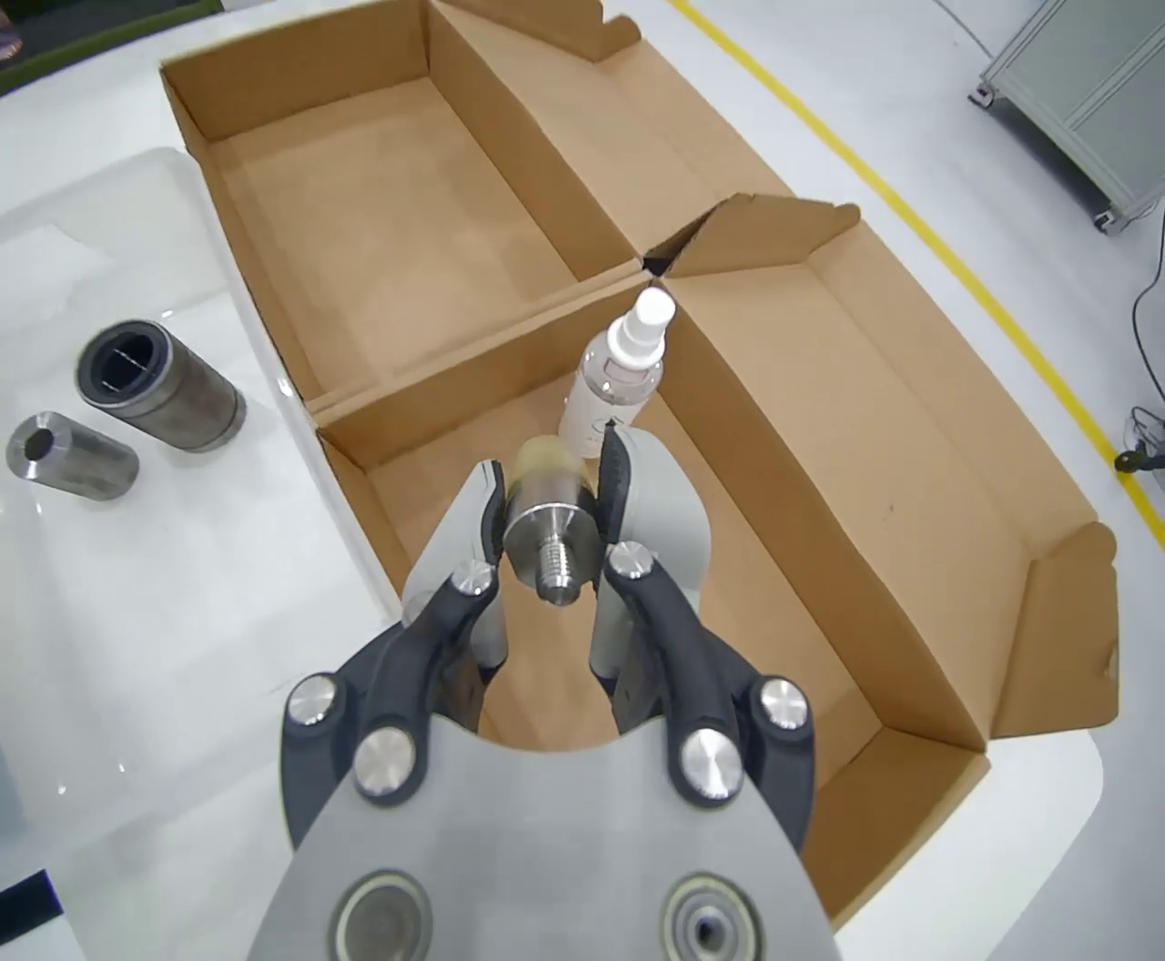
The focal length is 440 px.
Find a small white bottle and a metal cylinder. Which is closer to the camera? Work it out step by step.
Small white bottle: at (621, 369), depth ~ 19.4 cm
Metal cylinder: at (135, 371), depth ~ 23.0 cm
Comparison: 19.4 < 23.0
Closer: small white bottle
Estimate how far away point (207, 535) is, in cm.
25.7
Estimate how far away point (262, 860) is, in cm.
21.3
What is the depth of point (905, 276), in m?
0.361
